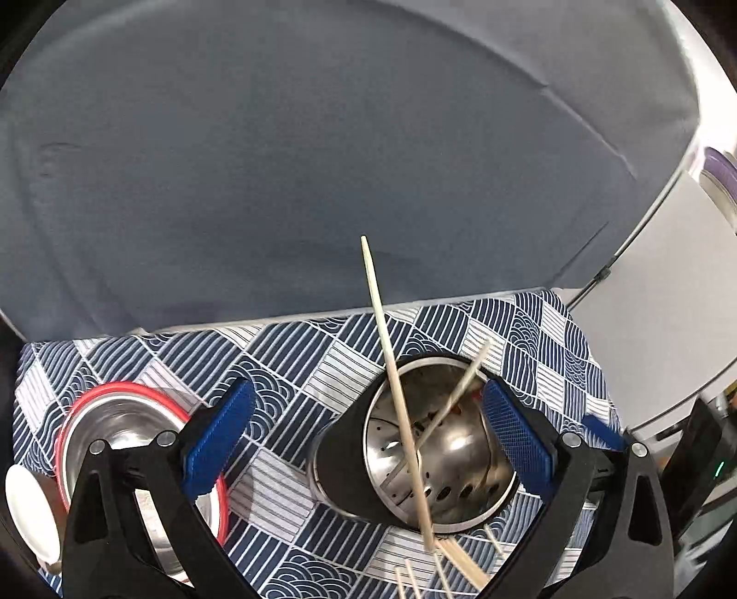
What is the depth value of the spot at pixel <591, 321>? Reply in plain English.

In camera coordinates, the spot at pixel <591, 321> has a depth of 65.1 centimeters.

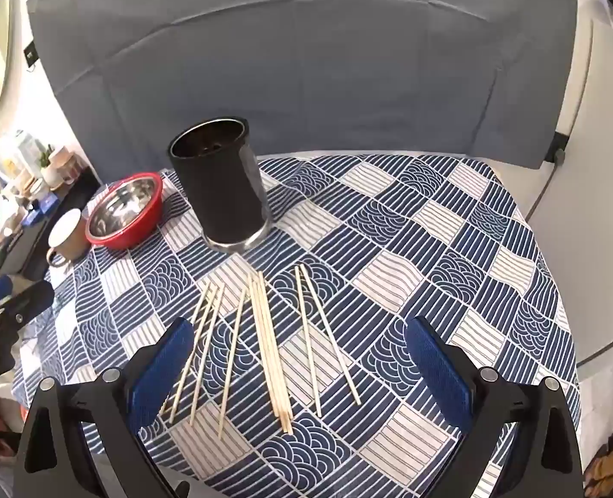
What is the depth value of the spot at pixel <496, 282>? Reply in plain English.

In camera coordinates, the spot at pixel <496, 282> has a depth of 30.8 centimeters.

